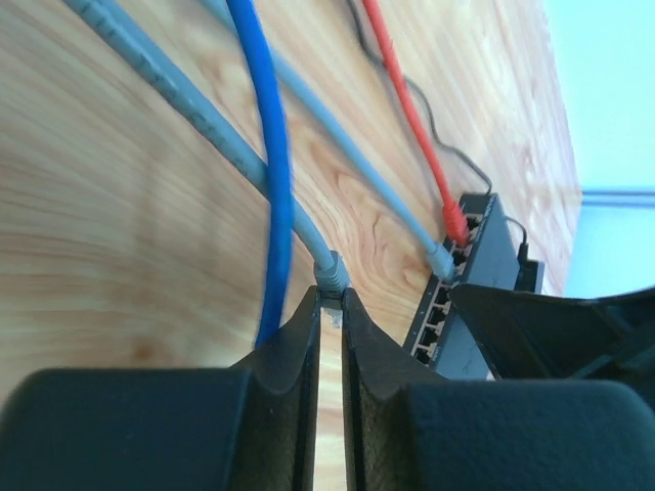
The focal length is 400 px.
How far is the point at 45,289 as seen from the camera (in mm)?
98

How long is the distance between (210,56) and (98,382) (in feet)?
0.395

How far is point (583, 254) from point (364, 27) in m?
0.709

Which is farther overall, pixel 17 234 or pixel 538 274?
pixel 538 274

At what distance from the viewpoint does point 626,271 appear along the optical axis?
0.680m

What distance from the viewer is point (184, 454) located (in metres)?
0.030

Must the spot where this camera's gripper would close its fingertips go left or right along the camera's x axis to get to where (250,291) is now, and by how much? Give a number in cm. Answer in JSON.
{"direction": "left", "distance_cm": 3.0}

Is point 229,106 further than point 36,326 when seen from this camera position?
Yes

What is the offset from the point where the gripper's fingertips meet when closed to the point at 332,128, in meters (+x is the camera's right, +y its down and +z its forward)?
(0.000, -0.073, 0.025)

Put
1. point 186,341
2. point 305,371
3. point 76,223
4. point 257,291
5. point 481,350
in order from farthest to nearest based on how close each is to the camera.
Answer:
point 481,350 > point 257,291 > point 186,341 > point 76,223 > point 305,371

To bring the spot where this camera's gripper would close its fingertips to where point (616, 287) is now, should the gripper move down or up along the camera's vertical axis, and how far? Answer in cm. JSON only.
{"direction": "down", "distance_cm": 4.8}

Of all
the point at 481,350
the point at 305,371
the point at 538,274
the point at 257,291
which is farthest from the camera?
the point at 538,274

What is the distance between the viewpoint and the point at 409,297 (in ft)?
0.816

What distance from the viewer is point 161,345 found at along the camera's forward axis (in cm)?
12.4

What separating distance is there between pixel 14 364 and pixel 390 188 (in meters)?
0.172

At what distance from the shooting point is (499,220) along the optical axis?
0.951 ft

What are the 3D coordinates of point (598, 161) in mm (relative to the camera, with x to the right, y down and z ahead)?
(435, -144, 651)

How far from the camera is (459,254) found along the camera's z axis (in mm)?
266

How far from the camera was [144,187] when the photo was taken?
0.115m

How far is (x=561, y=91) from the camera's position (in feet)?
1.686

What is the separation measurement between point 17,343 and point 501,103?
0.363 m

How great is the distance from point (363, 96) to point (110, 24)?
0.121 metres

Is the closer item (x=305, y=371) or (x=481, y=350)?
(x=305, y=371)

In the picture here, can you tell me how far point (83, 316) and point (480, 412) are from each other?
10.8cm

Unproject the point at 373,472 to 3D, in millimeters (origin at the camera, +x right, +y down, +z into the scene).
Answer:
(5, 31, 55)

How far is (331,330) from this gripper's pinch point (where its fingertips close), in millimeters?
46

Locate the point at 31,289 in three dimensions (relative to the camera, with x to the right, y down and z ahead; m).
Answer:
(-0.074, 0.010, 0.096)
